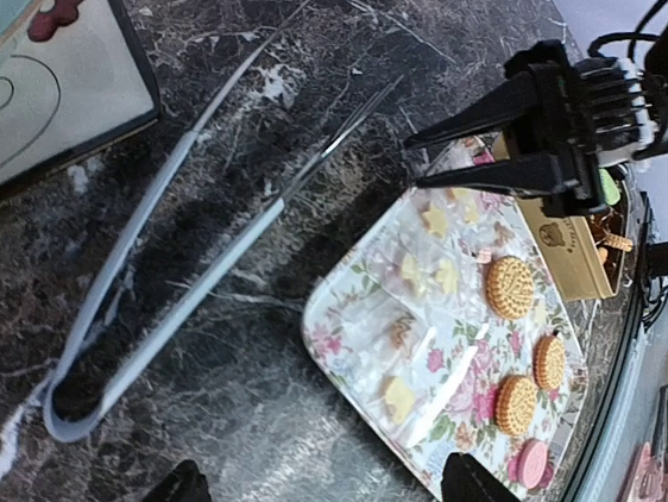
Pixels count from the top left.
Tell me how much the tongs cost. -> Can't tell from the photo.
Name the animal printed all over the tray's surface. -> The tray is printed with flowers, not animals.
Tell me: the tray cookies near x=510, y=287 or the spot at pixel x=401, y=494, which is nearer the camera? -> the spot at pixel x=401, y=494
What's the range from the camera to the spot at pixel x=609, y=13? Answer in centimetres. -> approx. 58.9 cm
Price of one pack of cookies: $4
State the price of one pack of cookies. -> $4
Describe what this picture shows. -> A black robot gripper reaches over a dark marbled surface with a pair of grey-handled tongs and a floral tray holding round cookies and small wrapped pieces.
